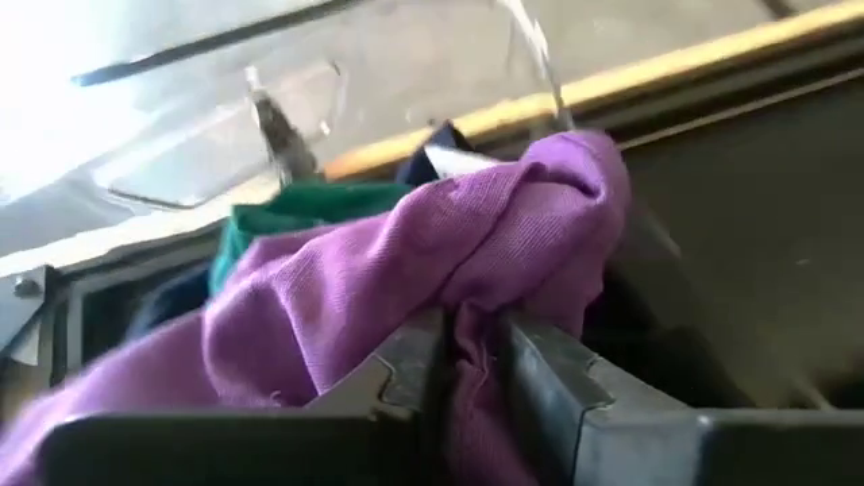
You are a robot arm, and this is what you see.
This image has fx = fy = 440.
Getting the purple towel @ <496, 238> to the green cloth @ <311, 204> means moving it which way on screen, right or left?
left

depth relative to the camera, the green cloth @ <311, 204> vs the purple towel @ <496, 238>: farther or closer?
farther

